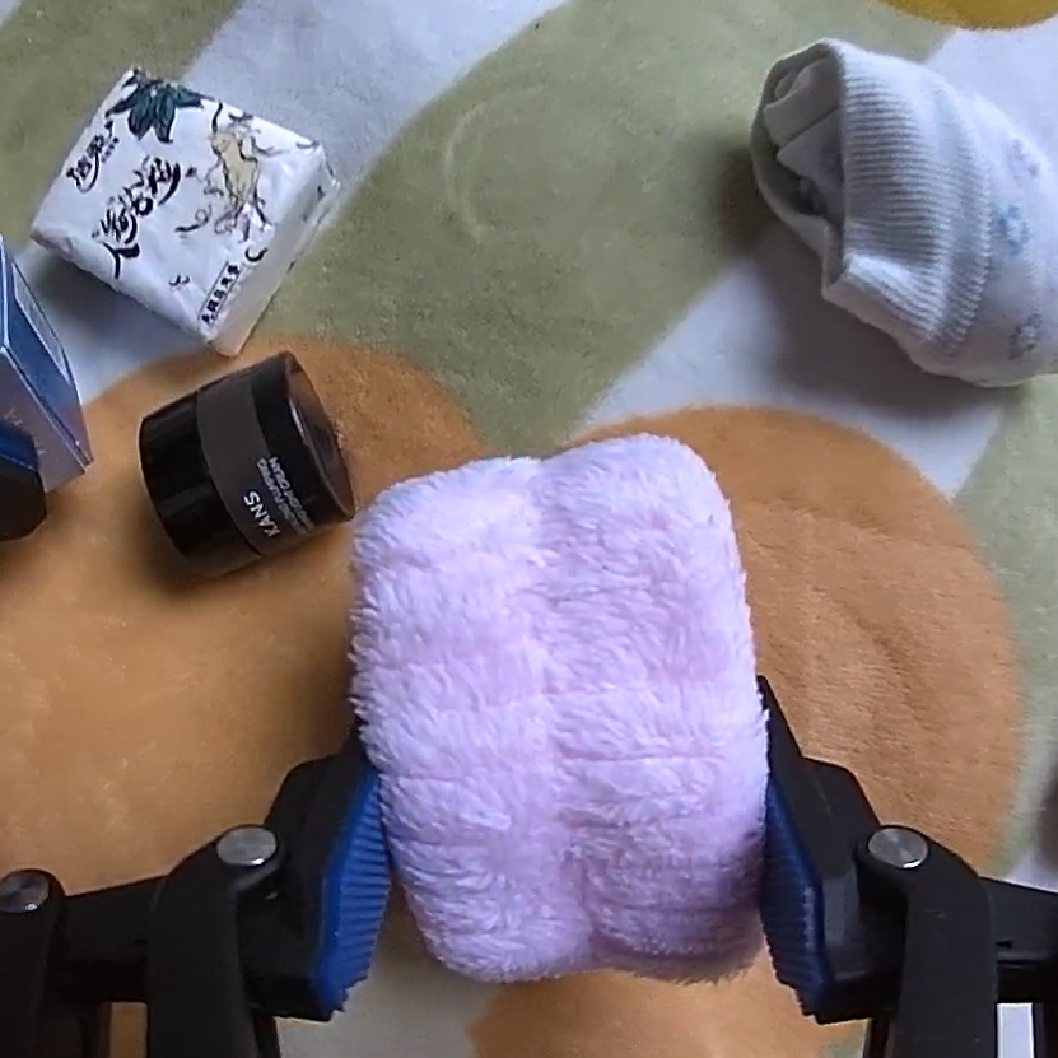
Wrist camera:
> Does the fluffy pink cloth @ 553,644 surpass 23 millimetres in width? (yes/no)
Yes.
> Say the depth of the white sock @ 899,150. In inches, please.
Maybe 5.1 inches.
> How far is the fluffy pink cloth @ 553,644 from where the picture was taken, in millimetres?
92 millimetres, roughly.
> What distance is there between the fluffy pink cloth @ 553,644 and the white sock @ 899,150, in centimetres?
I get 11.3 centimetres.
